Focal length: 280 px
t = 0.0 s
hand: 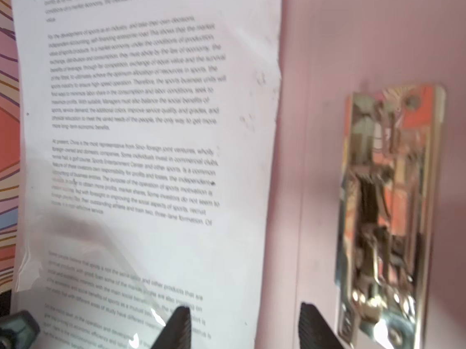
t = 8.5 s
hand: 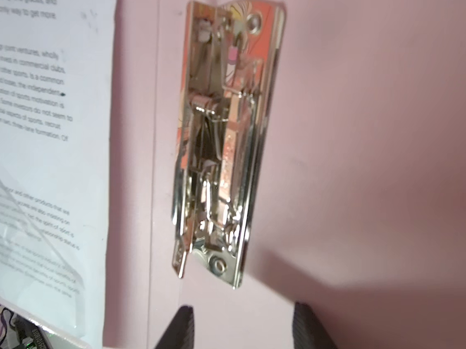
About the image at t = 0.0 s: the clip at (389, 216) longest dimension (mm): 104
